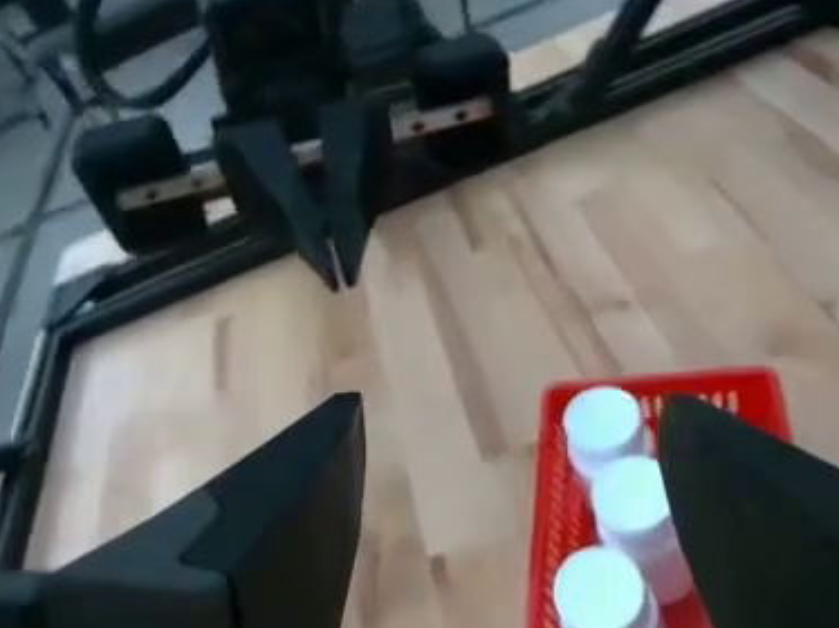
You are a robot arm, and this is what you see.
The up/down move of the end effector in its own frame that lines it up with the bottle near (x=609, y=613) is 0.151 metres down.
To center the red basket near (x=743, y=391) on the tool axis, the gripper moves 0.132 metres to the right and 0.106 metres down.
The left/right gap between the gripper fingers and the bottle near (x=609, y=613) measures 0.050 metres to the right.
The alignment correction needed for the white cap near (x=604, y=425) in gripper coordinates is 0.061 metres to the right and 0.113 metres down.
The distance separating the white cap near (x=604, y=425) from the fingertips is 0.235 metres.
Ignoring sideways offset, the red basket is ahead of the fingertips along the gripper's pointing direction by 0.219 metres.
